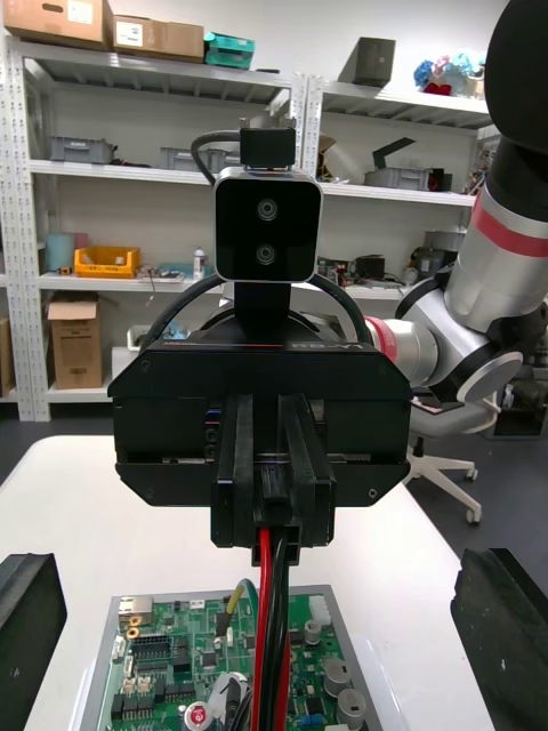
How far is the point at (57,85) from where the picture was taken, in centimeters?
229 centimeters, roughly.
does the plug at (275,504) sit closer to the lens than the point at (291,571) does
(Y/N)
Y.
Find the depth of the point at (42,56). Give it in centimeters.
Its depth is about 198 centimeters.
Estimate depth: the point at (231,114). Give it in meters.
Approximately 2.49 meters.
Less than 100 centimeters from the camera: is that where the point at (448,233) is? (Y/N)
N.
